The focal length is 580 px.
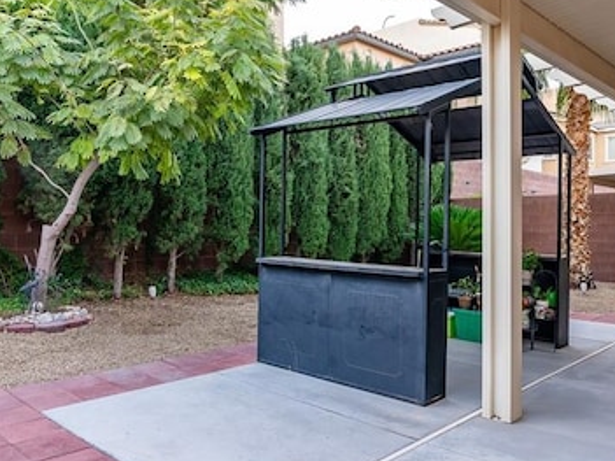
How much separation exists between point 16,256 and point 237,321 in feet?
9.80

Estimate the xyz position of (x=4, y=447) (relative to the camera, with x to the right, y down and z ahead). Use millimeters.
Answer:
(-1610, 1154, 3063)

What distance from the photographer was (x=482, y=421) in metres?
3.65

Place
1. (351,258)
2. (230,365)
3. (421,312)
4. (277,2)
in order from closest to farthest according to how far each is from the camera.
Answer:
1. (421,312)
2. (230,365)
3. (277,2)
4. (351,258)

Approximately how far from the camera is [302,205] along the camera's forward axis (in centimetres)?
992

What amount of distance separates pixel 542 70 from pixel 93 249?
615cm

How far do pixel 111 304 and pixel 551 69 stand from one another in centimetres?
597

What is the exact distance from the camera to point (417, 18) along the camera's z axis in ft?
70.5

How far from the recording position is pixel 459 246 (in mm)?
6984

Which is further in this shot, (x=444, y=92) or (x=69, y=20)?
(x=69, y=20)

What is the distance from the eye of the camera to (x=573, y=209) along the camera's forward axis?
33.5 ft

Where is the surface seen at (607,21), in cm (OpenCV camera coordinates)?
(220, -153, 428)

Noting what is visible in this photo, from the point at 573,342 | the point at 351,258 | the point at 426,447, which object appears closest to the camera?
the point at 426,447

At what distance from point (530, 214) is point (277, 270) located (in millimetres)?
8815

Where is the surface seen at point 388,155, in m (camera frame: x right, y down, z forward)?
(1.56, -1.46, 11.21)

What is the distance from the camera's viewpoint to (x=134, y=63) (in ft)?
19.0

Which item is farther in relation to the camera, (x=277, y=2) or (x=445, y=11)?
(x=277, y=2)

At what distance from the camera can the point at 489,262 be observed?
148 inches

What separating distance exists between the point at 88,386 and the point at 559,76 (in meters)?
5.86

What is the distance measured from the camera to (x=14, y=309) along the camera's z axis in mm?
6588

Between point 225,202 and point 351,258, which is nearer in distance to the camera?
point 225,202

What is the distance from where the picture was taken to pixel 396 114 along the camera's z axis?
516 centimetres

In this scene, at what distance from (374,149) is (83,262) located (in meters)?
5.62
